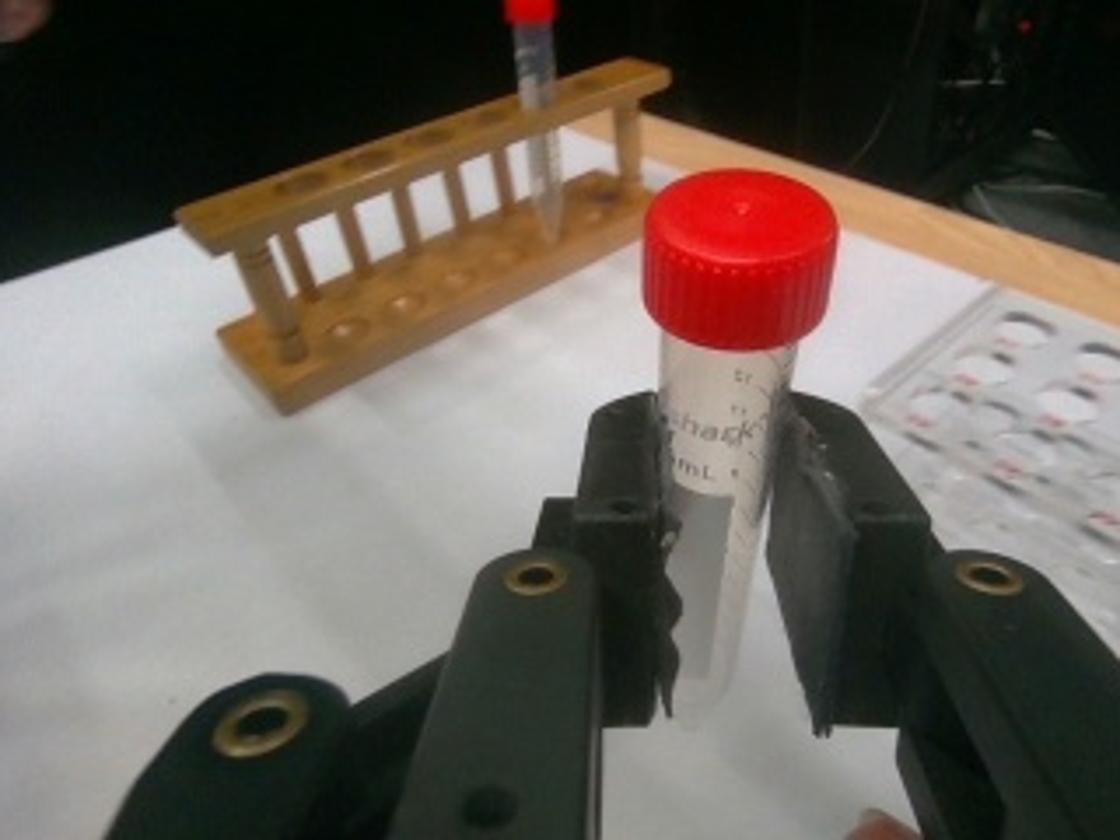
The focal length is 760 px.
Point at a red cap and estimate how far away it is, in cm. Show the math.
Location: (740, 225)
Edges: (645, 259), (831, 259)
Span in pixels = 831 - 645 = 186 px
Real span: about 1.6 cm
Distance = focal length * real span / span in pixels = 760 * 1.6 / 186 = 6.5 cm
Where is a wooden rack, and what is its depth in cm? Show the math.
Location: (330, 327)
Edges: (415, 128), (482, 316)
Span in pixels = sqrt((482 - 415)^2 + (316 - 128)^2) = 200 px
Real span: about 9.0 cm
Distance = focal length * real span / span in pixels = 760 * 9.0 / 200 = 34.2 cm
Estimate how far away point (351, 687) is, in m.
0.229
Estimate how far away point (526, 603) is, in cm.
6.6
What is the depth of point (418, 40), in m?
1.159
